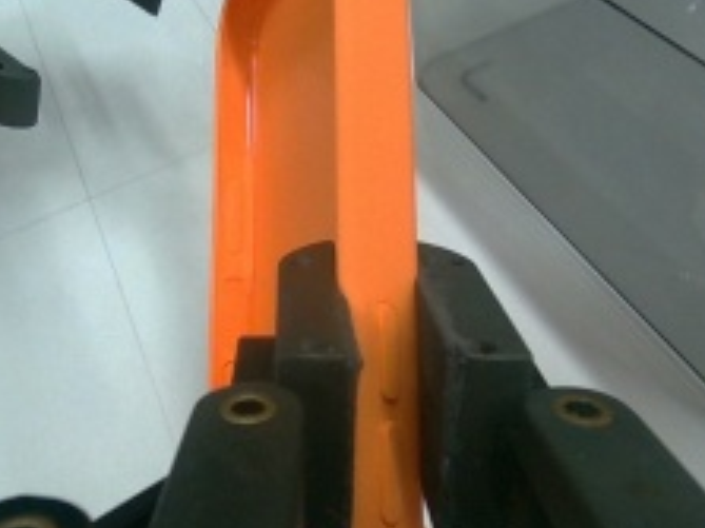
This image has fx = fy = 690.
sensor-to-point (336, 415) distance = 7.5 cm.
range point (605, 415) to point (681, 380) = 16.8 cm.
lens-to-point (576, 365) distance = 22.6 cm.
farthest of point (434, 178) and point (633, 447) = Point (434, 178).
